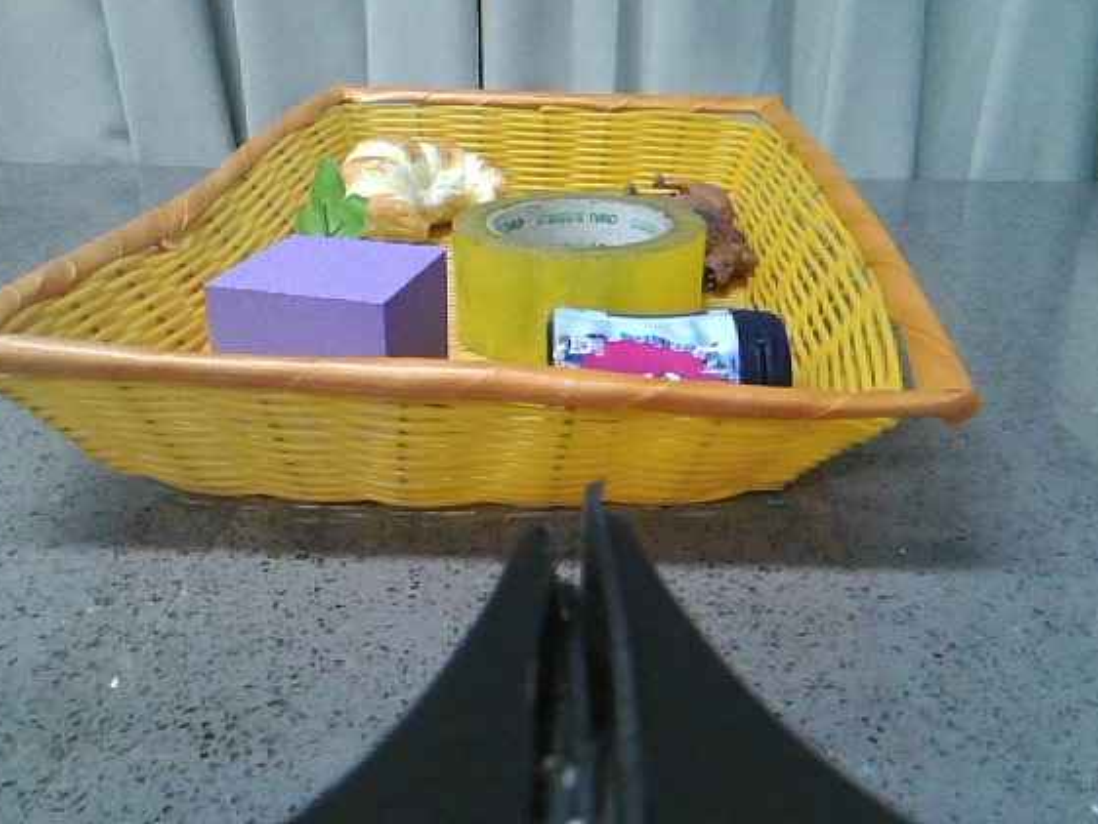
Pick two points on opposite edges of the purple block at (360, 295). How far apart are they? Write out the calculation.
Real size: about 8.0 cm
Edge pixels: (206, 295), (446, 295)
Size in the image = 446 - 206 = 240 px
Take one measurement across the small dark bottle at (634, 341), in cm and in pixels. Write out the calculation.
Real size: about 7.8 cm
Edge pixels: (549, 337), (791, 349)
Size in the image = sqrt((791 - 549)^2 + (349 - 337)^2) = 242 px
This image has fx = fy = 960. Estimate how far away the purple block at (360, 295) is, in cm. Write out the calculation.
Depth = focal length * real size / size in the image = 960 * 8.0 / 240 = 32.0 cm
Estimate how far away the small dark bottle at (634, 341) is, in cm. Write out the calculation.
Depth = focal length * real size / size in the image = 960 * 7.8 / 242 = 30.9 cm
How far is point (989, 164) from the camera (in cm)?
74.9
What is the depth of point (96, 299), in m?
0.338
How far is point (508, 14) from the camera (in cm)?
72.0
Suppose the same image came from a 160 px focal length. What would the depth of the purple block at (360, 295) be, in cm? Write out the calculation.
Depth = focal length * real size / size in the image = 160 * 8.0 / 240 = 5.3 cm
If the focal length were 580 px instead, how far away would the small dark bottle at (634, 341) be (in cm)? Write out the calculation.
Depth = focal length * real size / size in the image = 580 * 7.8 / 242 = 18.7 cm
